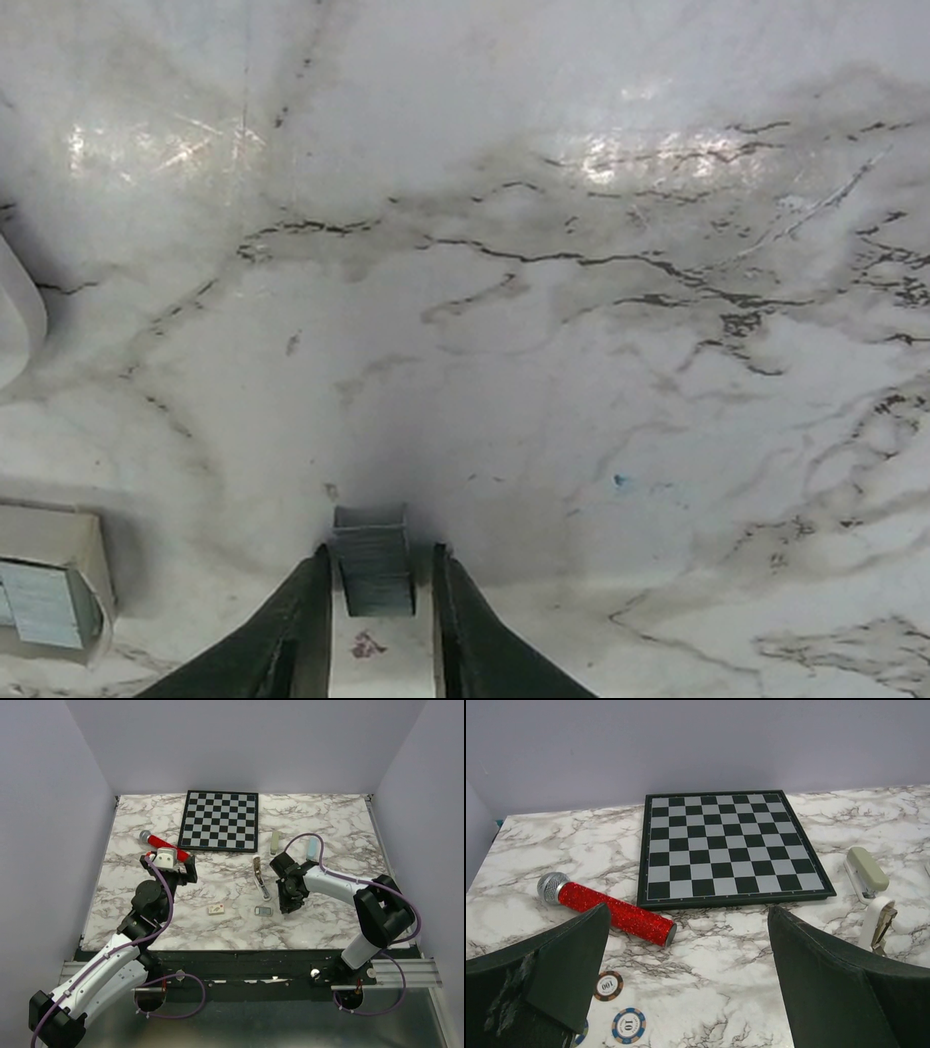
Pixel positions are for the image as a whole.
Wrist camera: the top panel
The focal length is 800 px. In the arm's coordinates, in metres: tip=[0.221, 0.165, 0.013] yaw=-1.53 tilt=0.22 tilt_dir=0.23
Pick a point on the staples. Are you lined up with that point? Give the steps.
Staples: at (371, 540)
Going straight down, the gripper lands at: (382, 574)
Gap right in the image ≈ -0.002 m
Gap up in the image ≈ 0.010 m
Image right, in the arm's axes = (cos(yaw), sin(yaw)) = (cos(-1.53), sin(-1.53)) = (0.041, -0.999)
Image up, in the arm's axes = (-sin(yaw), cos(yaw)) = (0.999, 0.041)
Move = gap right × image right + gap up × image up = -0.002 × (0.041, -0.999) + 0.010 × (0.999, 0.041) = (0.010, 0.002) m
Target = tip + move = (0.221, 0.165) + (0.010, 0.002) = (0.231, 0.167) m
Length of the move = √(0.010² + 0.002²) = 0.010 m
Lined up (within 0.02 m)? 0.010 < 0.02, so yes
